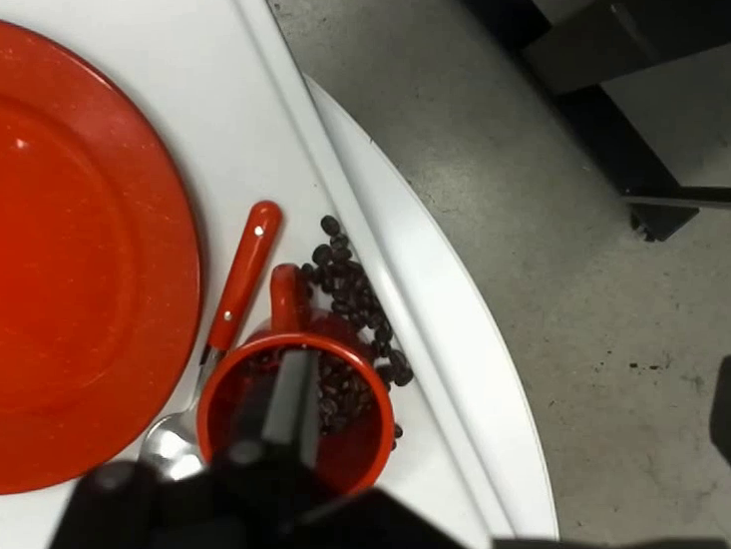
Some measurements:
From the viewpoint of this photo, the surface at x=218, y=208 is 40 centimetres away.
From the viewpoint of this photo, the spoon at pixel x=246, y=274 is 40 centimetres away.
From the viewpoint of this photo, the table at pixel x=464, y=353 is 42 centimetres away.
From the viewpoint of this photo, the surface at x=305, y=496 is 10 centimetres away.
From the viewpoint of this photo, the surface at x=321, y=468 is 37 centimetres away.
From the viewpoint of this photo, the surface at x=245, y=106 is 40 centimetres away.
